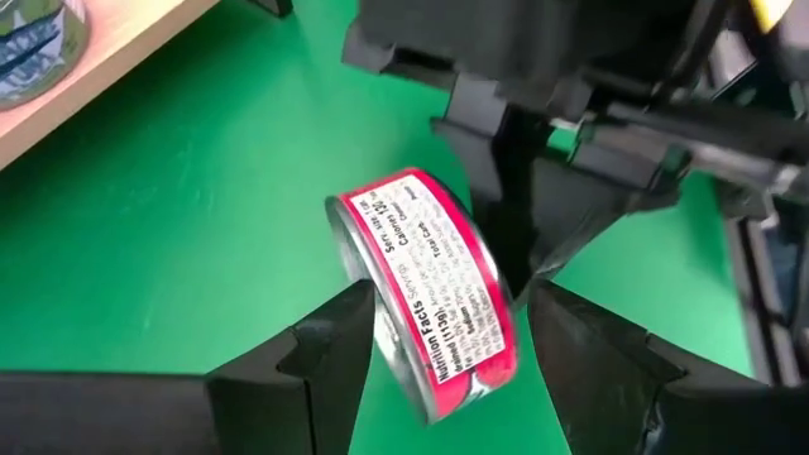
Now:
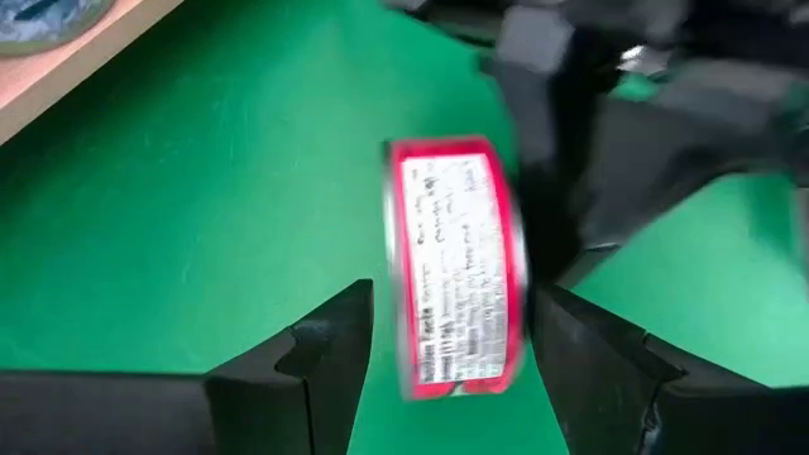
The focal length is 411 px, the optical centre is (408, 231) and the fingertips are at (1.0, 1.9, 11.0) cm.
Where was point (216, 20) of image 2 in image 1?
[183, 73]
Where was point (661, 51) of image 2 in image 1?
[576, 121]
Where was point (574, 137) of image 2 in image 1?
[514, 183]
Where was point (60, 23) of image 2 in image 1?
[22, 84]
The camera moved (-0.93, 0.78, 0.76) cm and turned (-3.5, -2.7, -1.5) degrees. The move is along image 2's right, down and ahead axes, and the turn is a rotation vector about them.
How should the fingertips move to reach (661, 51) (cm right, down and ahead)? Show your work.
Same point in image 1: (576, 121)
Lens distortion: small
Without the rotation = (576, 121) rotated by (3.5, 2.7, 1.5) degrees = (606, 96)
Parallax in x = 606 − 661 = -55 px
Pixels from centre = 606 − 408 = 198 px
Depth = (focal length × move right − pixels from centre × move ahead) ÷ parallax = (411 × (-0.93) − 198 × 0.76) ÷ (-55) = (-382.23 − 150.48) ÷ (-55) = -532.71 ÷ (-55) = 9.7 cm
Right of the camera = (x − centre x) × depth ÷ focal length = (661 − 408) × 9.7 ÷ 411 = 6.0 cm
Down from the camera = (y − centre y) × depth ÷ focal length = (51 − 231) × 9.7 ÷ 411 = -4.2 cm
From the fingertips = (right, down, depth) − fingertips = (6.0, -4.2, 9.7) − (1.0, 1.9, 11.0) = (5.0, -6.1, -1.3) cm
Is that point where the fingertips would close? no
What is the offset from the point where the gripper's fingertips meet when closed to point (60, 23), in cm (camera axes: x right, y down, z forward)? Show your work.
Same point in image 1: (22, 84)
Lens distortion: small
Without the rotation = (22, 84) rotated by (3.5, 2.7, 1.5) degrees = (52, 52)
Parallax in y = 52 − 23 = 29 px
Pixels from centre = 52 − 231 = -179 px
Depth = (focal length × move down − pixels from centre × move ahead) ÷ parallax = (411 × 0.78 − (-179) × 0.76) ÷ 29 = (320.58 − (-136.04)) ÷ 29 = 456.62 ÷ 29 = 15.7 cm
Right of the camera ≈ -13.5 cm
Down from the camera ≈ -8.0 cm
From the fingertips = (right, down, depth) − fingertips = (-13.5, -8.0, 15.7) − (1.0, 1.9, 11.0) = (-14.5, -9.9, 4.7) cm
Is that point where the fingertips would close? no
